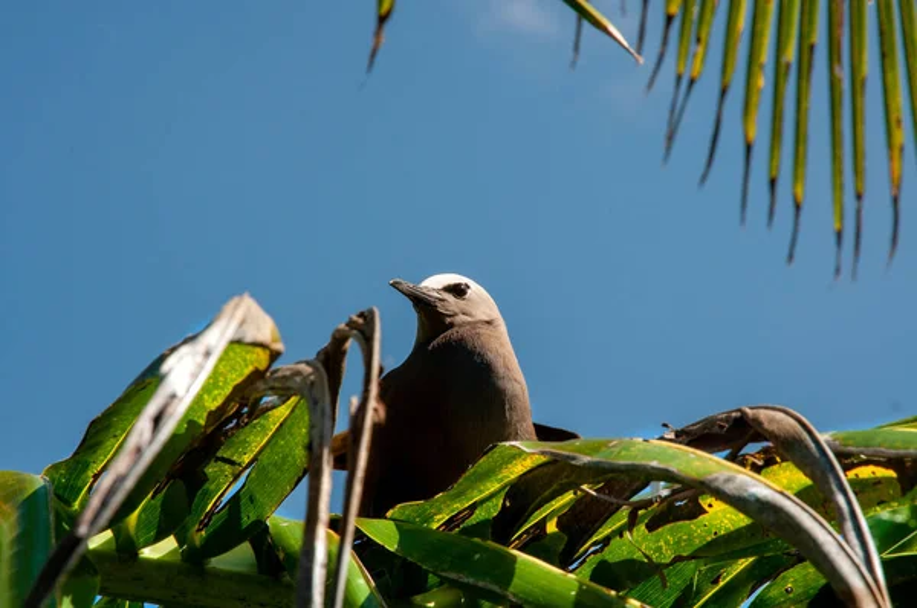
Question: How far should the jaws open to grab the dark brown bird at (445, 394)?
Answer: About 114 mm, judging by the image.

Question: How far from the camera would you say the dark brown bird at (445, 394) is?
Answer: Around 1064 mm.

